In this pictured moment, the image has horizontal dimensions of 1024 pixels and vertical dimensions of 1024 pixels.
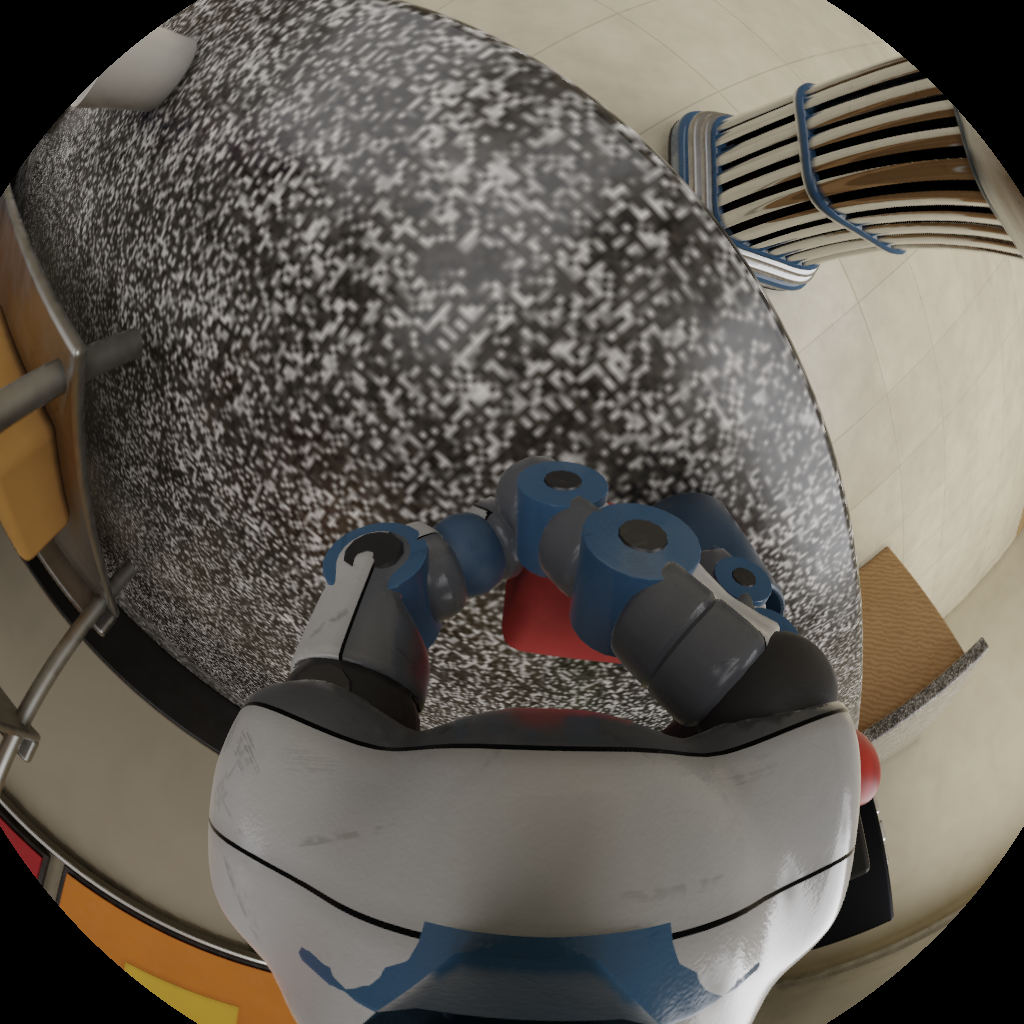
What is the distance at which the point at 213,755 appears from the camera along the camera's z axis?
2.359 ft

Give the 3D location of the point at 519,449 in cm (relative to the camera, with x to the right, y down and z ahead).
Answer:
(0.5, -4.1, 23.2)

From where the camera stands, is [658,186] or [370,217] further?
[370,217]

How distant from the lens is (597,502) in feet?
0.248

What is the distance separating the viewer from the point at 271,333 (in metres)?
0.193

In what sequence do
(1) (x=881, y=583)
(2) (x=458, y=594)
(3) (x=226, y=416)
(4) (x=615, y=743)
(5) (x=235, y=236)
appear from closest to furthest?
(4) (x=615, y=743) < (2) (x=458, y=594) < (5) (x=235, y=236) < (3) (x=226, y=416) < (1) (x=881, y=583)

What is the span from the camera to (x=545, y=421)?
0.220 m

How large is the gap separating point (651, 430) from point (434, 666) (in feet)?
1.120

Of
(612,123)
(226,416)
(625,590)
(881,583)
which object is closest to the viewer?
(625,590)

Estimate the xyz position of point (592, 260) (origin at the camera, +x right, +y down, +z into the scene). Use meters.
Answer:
(0.044, -0.139, 0.163)

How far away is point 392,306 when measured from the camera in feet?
0.607

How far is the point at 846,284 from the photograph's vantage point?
0.717m

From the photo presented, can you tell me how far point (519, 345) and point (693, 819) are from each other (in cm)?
21.4

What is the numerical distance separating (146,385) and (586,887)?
44.8cm

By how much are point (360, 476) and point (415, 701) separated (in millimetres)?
220

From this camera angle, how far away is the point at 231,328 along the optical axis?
18.9 centimetres

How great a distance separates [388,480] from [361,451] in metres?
0.029

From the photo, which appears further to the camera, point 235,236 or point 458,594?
point 235,236

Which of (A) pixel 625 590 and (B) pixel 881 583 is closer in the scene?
(A) pixel 625 590

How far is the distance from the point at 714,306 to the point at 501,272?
126 millimetres

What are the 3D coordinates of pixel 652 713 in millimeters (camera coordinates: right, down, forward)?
(198, 284, 430)

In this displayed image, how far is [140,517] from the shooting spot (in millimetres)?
319

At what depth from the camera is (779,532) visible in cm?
24.8
